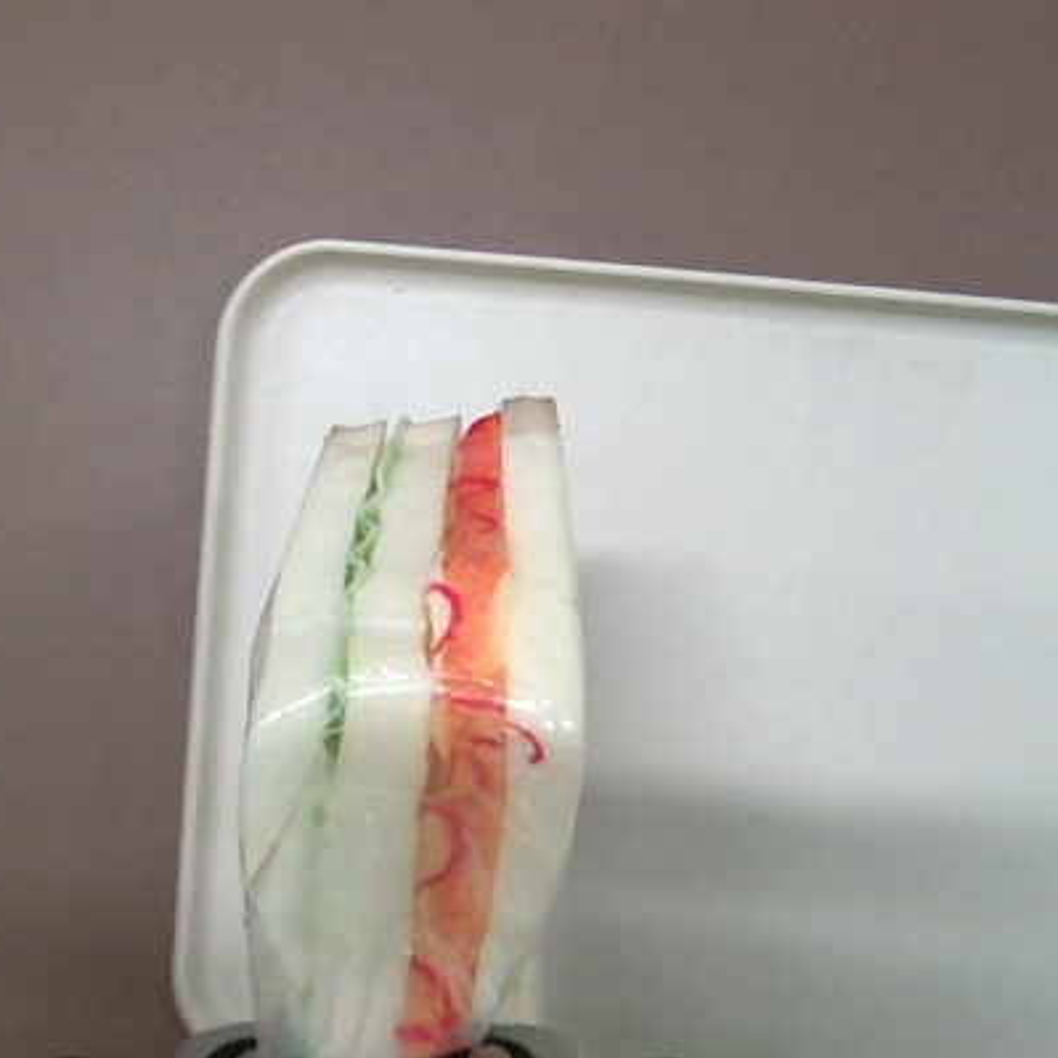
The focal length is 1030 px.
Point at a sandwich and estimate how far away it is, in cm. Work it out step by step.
Pixel: (412, 743)
Edges: (239, 835), (571, 835)
Apparent size = 571 − 239 = 332 px
Real size ≈ 4.5 cm
Distance = focal length × real size / apparent size = 1030 × 4.5 / 332 = 14.0 cm
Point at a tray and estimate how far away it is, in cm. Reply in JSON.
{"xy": [897, 664], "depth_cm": 32.6}
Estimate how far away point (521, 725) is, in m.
0.142
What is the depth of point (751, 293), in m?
0.318
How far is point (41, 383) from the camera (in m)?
0.330
